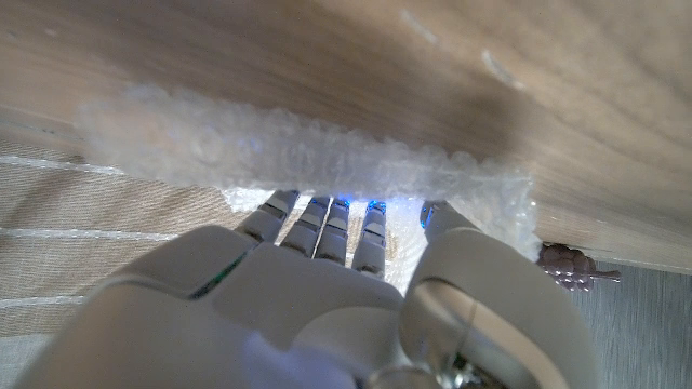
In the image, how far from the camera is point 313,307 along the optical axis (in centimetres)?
5.9

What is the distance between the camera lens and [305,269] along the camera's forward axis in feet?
0.220

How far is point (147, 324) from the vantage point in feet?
0.159

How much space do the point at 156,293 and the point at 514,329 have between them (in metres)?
0.073

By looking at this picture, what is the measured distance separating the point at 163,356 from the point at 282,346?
0.022 m

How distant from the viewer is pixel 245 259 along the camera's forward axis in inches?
2.58

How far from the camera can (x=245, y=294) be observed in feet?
0.191

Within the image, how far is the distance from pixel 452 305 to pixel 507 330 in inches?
0.41

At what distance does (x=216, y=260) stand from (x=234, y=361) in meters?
0.024

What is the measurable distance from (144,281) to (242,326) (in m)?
0.024

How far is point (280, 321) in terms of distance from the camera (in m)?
0.055

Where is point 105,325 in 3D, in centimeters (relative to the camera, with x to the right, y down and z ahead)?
(-4.8, 2.2, 4.7)

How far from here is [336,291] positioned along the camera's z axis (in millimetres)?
63

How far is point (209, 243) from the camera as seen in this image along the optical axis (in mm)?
68

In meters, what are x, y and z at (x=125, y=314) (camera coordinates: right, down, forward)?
(-0.045, 0.021, 0.049)

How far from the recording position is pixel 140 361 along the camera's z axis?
4.5cm

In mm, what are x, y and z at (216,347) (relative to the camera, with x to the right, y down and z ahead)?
(-28, 28, 50)
